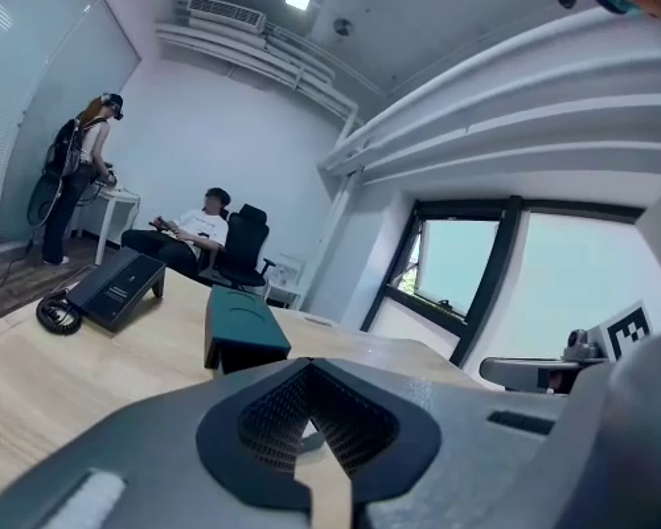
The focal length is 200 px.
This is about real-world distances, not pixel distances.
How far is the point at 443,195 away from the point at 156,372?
191.1cm

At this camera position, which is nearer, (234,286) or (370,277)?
(370,277)

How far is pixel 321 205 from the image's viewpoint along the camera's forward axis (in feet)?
8.750

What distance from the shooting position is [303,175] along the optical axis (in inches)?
97.86

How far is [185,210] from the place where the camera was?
1.989m

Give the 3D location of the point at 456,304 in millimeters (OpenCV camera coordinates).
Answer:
(1052, 334, 1516)

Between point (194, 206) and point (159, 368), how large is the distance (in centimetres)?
240.2

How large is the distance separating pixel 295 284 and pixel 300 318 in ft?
6.052

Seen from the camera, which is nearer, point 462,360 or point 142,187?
point 462,360

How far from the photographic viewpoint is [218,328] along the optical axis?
31.4 cm

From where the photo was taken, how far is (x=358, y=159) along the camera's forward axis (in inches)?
74.76

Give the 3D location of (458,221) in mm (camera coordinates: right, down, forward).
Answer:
(1084, -359, 1536)

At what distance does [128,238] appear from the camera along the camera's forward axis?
1.103 meters

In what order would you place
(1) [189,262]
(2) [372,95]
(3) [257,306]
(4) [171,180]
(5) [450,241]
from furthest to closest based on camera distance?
(2) [372,95] > (4) [171,180] > (5) [450,241] > (1) [189,262] > (3) [257,306]

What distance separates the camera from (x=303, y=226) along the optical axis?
2.621 m

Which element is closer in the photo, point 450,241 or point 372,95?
point 450,241

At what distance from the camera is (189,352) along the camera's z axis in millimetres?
301

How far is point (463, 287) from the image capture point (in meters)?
1.474

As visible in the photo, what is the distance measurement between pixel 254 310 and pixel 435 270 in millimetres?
1739

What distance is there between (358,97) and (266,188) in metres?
1.744

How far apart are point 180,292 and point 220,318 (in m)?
0.249

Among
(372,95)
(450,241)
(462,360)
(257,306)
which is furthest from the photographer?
(372,95)

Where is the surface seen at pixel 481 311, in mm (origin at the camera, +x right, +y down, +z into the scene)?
(896, 276, 1026)
